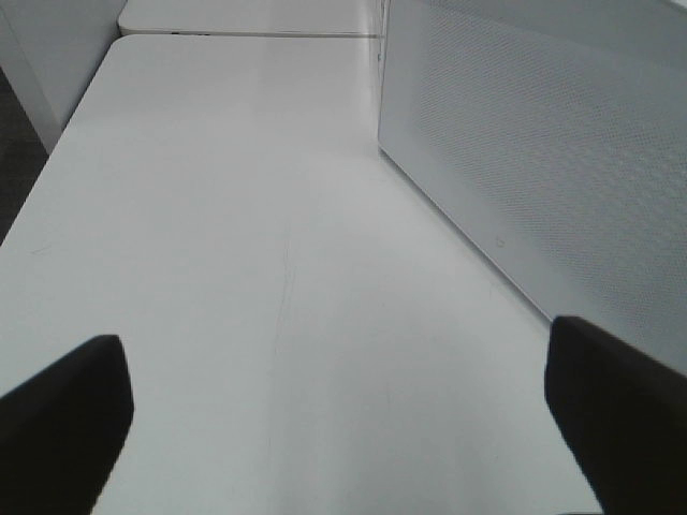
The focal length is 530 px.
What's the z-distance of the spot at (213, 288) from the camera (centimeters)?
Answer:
The spot at (213, 288) sits about 43.7cm away.
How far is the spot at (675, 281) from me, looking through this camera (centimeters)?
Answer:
Roughly 29.5cm.
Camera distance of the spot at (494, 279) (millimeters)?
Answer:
The depth is 442mm.
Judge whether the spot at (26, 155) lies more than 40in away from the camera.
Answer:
yes
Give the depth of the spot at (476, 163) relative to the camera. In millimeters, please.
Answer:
411mm from the camera.
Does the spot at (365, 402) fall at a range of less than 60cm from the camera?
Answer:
yes
